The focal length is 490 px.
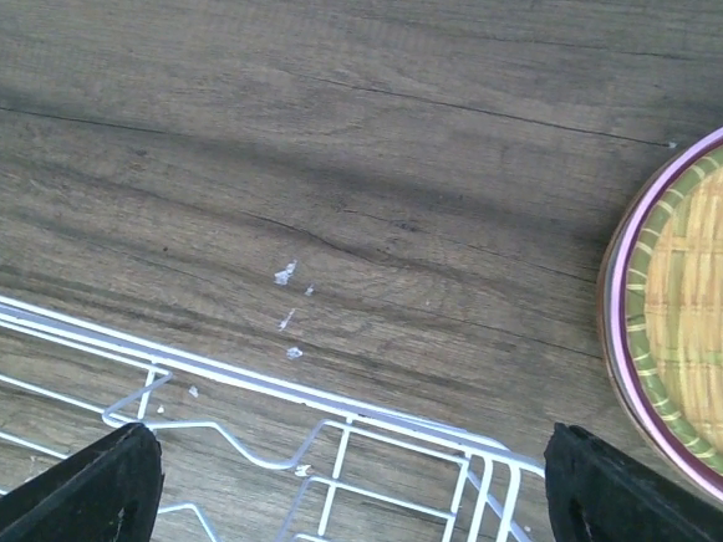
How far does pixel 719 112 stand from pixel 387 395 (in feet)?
0.788

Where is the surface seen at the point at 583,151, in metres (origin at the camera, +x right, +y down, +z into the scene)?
(0.124, -0.067, 0.275)

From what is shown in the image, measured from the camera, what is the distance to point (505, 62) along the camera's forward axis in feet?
0.922

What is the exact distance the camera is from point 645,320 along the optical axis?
230 millimetres

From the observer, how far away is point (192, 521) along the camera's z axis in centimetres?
27.3

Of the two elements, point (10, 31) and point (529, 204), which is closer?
point (529, 204)

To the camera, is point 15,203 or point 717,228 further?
point 15,203

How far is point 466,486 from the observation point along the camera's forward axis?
0.266m

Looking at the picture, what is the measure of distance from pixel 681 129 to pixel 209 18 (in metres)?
0.281

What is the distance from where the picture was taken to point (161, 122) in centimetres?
29.1

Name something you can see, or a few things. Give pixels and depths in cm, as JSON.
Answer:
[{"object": "plates", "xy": [696, 341], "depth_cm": 23.6}]

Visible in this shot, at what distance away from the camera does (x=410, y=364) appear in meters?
0.272

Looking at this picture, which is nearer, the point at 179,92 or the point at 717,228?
the point at 717,228

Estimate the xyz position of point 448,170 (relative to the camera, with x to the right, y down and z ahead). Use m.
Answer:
(0.049, -0.057, 0.279)

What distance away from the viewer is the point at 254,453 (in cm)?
27.4

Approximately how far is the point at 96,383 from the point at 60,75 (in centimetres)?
19.4

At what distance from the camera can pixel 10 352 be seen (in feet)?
0.940

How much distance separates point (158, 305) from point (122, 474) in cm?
22.1
